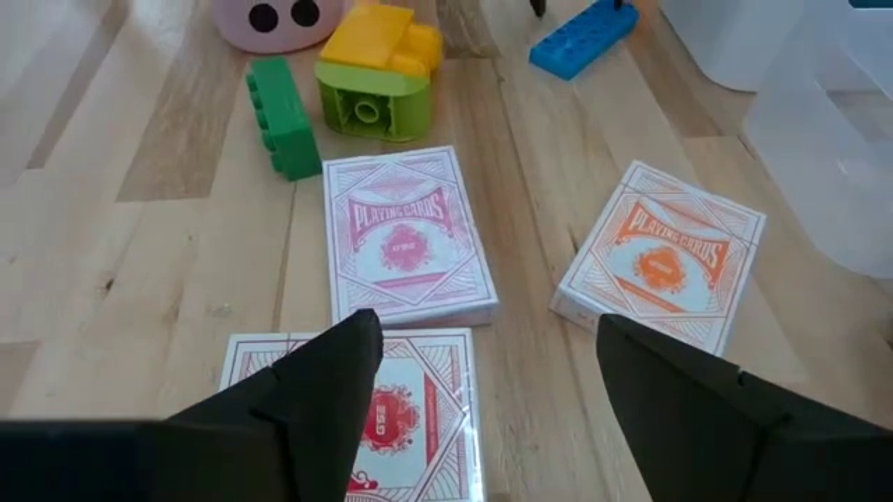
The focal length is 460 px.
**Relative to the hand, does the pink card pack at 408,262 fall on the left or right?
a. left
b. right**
a

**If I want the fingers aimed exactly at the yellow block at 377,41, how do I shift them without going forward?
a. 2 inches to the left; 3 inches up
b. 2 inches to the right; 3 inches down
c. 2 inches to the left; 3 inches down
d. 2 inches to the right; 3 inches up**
a

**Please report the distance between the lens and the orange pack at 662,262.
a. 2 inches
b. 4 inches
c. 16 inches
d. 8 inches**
d

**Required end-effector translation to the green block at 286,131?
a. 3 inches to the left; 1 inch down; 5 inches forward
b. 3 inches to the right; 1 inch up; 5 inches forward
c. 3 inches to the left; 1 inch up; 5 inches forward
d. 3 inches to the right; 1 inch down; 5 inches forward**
c

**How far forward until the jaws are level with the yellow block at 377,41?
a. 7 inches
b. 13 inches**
a

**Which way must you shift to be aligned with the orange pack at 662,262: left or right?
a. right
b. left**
a

